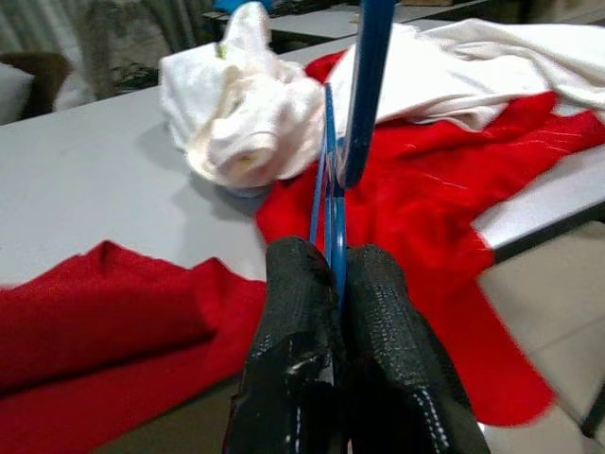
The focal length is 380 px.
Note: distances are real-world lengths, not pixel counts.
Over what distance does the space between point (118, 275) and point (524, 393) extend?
0.254 metres

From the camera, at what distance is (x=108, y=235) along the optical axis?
12.36 inches

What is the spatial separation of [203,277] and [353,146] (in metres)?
0.180

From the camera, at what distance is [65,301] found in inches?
6.97

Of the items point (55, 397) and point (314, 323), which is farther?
point (55, 397)

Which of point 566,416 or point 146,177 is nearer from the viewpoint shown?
point 146,177

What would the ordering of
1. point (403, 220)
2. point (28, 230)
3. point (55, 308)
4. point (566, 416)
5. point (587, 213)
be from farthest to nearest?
point (566, 416) → point (28, 230) → point (587, 213) → point (403, 220) → point (55, 308)

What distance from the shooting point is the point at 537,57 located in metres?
0.399

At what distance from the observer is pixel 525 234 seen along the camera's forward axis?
244 mm

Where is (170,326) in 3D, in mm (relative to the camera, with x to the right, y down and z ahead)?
(-66, 53, 194)

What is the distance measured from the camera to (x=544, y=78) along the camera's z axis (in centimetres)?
38.9

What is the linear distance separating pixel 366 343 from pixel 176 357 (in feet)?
0.527

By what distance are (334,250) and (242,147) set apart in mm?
181

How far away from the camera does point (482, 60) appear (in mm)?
439

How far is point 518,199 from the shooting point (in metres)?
0.270

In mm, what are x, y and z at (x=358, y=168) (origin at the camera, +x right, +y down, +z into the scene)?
(11, -10, 72)

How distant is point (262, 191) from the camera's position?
31.7cm

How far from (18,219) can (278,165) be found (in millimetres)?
267

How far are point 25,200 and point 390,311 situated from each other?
1.480 ft

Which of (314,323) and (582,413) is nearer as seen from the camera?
(314,323)

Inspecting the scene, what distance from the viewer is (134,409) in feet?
0.590

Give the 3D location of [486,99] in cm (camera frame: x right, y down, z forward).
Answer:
(15.5, -10.3, 31.7)

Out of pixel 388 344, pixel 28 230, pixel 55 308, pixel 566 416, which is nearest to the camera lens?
pixel 388 344
